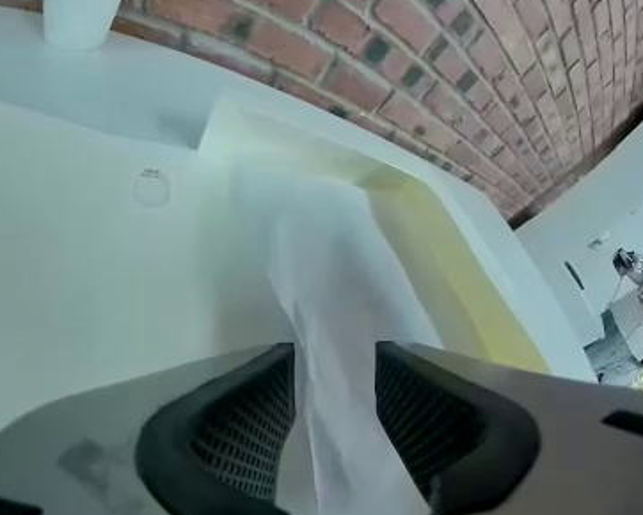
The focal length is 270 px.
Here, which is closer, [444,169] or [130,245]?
[130,245]

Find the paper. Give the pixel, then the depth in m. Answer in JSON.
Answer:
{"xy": [333, 329], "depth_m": 0.159}

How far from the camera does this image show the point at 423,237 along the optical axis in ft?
0.750

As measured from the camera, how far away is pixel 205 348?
11.4cm

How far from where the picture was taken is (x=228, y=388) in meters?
0.080

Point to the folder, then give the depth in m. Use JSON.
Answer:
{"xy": [457, 253], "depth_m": 0.207}

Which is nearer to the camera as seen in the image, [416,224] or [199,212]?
[199,212]

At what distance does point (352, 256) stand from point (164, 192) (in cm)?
13.4

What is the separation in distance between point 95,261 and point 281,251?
0.331 feet

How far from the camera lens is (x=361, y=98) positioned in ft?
1.182

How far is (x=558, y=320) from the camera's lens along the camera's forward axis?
477 mm

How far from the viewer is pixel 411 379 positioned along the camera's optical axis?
0.094 meters

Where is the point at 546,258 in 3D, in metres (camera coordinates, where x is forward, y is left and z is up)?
(0.952, -0.960, -0.036)

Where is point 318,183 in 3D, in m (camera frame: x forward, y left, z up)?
(0.224, 0.003, 0.063)

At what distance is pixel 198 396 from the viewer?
7.3 cm

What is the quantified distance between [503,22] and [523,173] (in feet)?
2.030

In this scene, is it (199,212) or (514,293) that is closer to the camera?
(199,212)

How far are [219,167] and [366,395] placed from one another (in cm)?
17.0

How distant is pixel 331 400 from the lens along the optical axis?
0.441 feet
